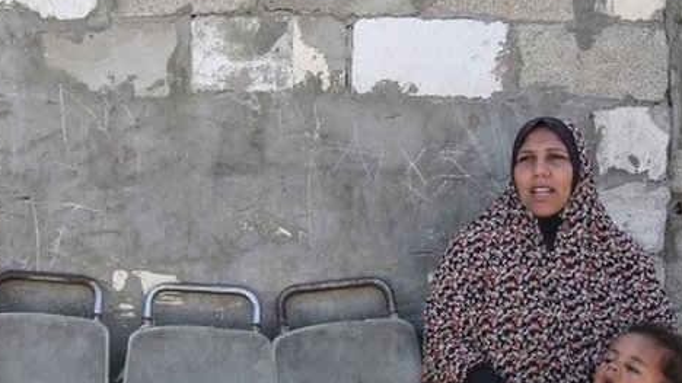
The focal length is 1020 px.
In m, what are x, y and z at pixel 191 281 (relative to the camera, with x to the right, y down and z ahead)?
(-0.46, 0.28, 3.13)

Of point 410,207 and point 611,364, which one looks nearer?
point 611,364

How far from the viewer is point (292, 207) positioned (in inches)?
125

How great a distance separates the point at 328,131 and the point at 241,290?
56cm

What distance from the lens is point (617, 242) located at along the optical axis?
3.05 meters

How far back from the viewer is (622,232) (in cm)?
315

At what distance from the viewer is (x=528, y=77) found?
10.7 feet

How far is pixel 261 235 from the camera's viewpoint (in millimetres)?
3157

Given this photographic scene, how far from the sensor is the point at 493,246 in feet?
9.86

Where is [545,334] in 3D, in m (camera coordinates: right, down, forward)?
(0.56, 0.40, 2.93)

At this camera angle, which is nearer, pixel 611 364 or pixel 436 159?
pixel 611 364

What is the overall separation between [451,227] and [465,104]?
0.39 meters

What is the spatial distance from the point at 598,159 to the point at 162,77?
1382mm

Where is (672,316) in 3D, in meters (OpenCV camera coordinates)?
(0.93, 0.36, 3.06)

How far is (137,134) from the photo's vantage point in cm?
307

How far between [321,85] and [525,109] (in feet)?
2.10

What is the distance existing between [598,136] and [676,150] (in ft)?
0.93

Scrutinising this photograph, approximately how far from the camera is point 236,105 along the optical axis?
10.2 ft

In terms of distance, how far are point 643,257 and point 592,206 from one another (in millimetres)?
205

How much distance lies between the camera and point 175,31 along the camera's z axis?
121 inches
